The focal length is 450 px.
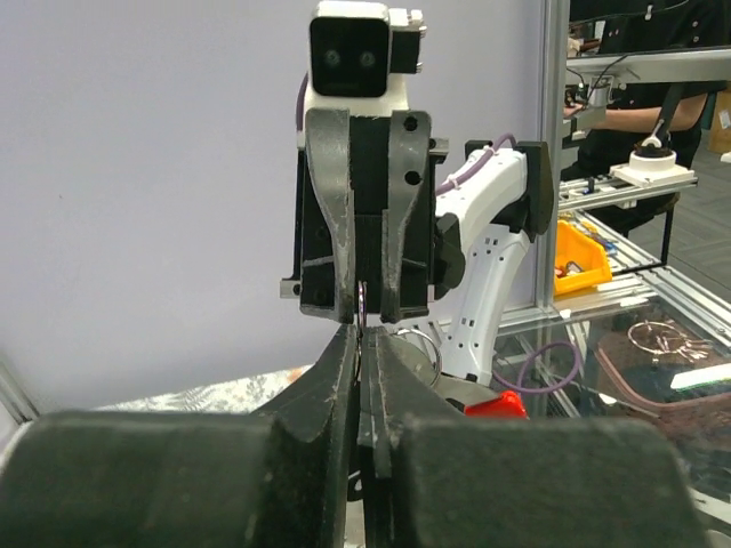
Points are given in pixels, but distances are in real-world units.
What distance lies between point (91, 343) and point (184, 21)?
575 mm

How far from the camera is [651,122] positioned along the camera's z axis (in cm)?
121.6

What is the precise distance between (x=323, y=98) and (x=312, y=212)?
0.232 ft

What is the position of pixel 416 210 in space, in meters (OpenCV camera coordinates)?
(0.023, -0.034, 0.217)

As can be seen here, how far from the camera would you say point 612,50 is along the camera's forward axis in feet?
4.304

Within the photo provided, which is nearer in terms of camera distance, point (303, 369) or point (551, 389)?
point (551, 389)

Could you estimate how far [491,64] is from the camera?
2.182 feet

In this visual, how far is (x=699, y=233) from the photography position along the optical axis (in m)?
2.458

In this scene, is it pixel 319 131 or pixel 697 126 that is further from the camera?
pixel 697 126

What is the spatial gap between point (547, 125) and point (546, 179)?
237 millimetres

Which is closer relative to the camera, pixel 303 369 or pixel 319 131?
pixel 319 131

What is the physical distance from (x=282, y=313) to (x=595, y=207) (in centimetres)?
94.8

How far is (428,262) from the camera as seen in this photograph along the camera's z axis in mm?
222

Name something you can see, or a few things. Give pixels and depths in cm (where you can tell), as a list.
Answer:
- yellow plastic bin (580,260): 93.7 cm
- thin silvery wire keyring (361,303)

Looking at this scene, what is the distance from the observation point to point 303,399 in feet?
0.276

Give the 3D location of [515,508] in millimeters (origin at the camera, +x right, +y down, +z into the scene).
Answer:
(10, 15, 29)

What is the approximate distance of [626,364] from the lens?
27.61 inches

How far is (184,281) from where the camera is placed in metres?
0.773
